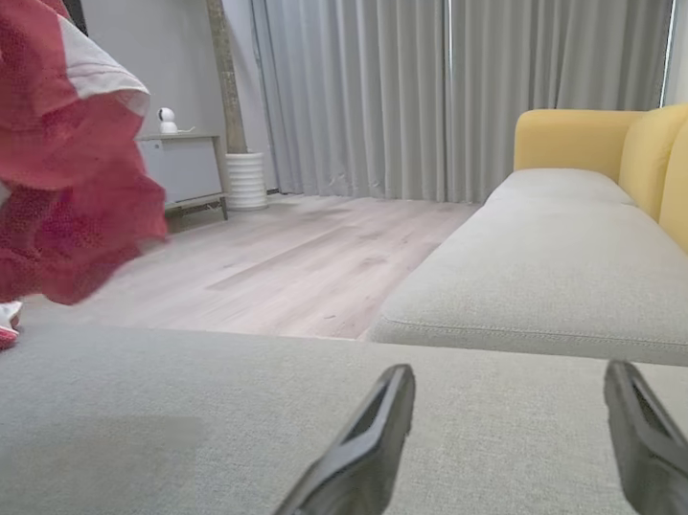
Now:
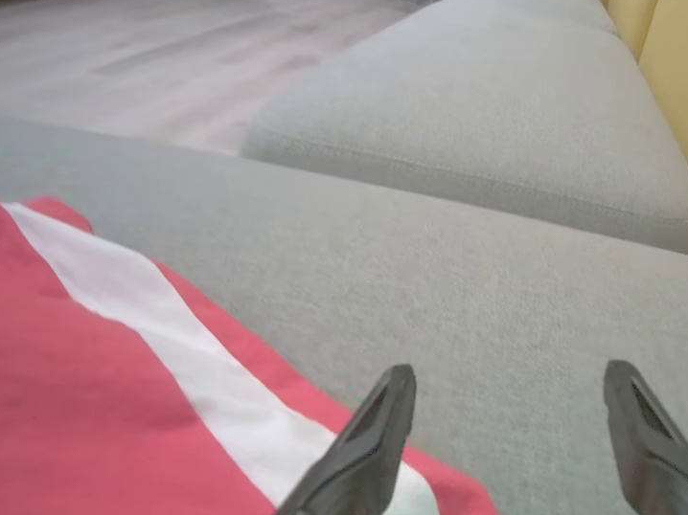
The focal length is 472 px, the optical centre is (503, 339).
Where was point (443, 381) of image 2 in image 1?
[608, 483]
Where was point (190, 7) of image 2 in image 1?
[278, 230]
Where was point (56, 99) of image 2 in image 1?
[181, 313]
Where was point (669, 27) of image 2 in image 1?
[682, 194]
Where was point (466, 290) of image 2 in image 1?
[598, 417]
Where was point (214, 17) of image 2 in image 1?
[298, 236]
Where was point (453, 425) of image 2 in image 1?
[627, 513]
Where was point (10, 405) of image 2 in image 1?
hidden
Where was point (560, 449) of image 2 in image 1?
out of view
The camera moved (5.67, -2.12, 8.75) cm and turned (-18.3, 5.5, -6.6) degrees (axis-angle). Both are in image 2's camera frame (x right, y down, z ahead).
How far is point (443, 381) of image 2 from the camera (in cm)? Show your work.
Same point in image 1: (608, 483)
Lens distortion: small
With the camera's turn undone = (608, 483) rotated by (18.3, -5.5, 6.6) degrees = (550, 335)
Shift in x = 550 - 443 = 107 px
Pixels from centre = 550 - 503 = 47 px
Depth = (focal length · move right - pixels from centre · move ahead) / shift = (472 · 5.67 - 47 · 8.75) / 107 = (2676.24 - 411.25) / 107 = 2264.99 / 107 = 21.2 cm
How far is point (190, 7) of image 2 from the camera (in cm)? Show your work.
Same point in image 1: (278, 230)
Lens distortion: too large to triangulate
Depth ≈ 205.7 cm
